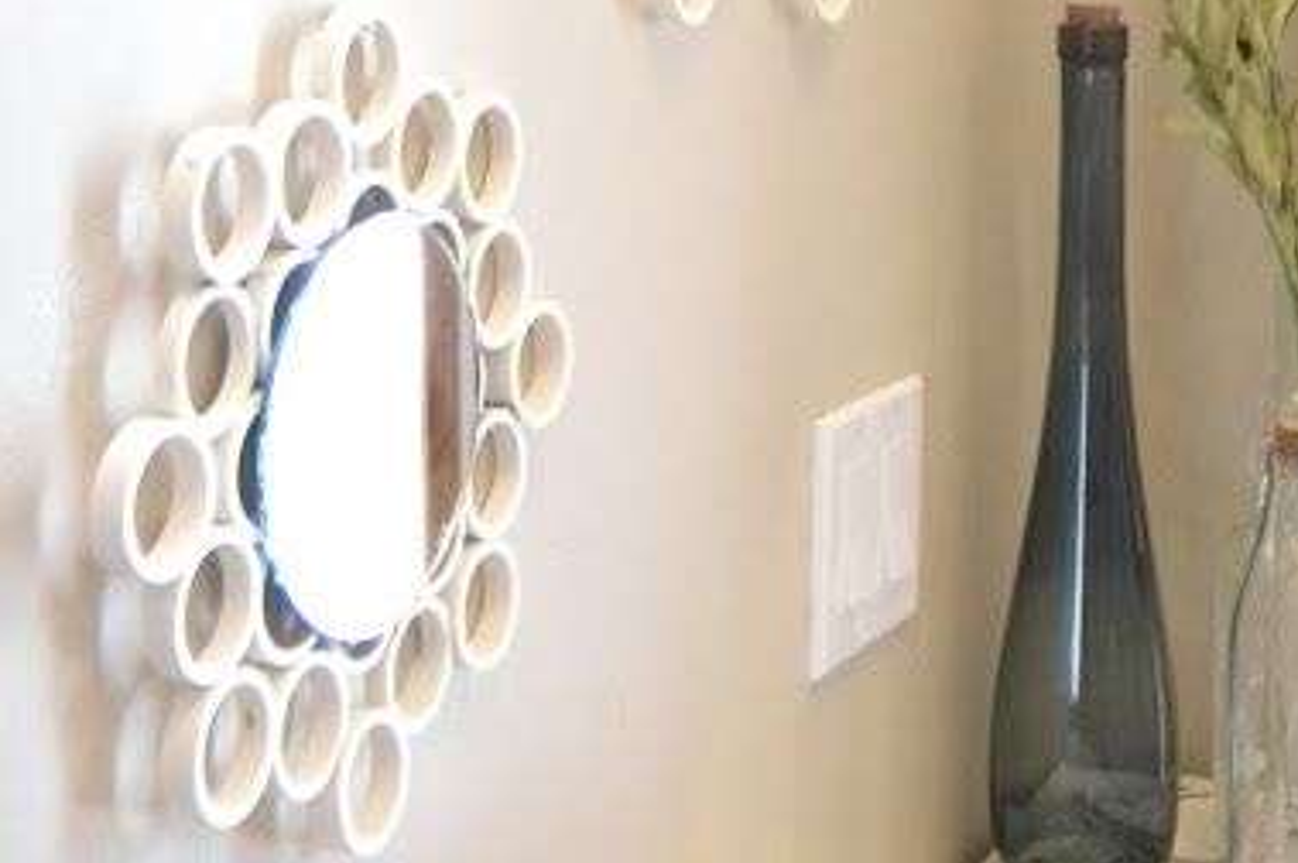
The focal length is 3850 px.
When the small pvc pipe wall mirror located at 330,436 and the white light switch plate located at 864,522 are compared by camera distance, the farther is the white light switch plate.
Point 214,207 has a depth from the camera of 3.7 ft.
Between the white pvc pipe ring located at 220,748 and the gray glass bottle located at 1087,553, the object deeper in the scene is the gray glass bottle.
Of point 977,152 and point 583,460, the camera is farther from point 977,152.
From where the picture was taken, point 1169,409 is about 5.7 ft away.
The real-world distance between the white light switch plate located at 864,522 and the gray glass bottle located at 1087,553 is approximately 0.4 ft.
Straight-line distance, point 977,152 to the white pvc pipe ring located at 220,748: 1.9 ft.
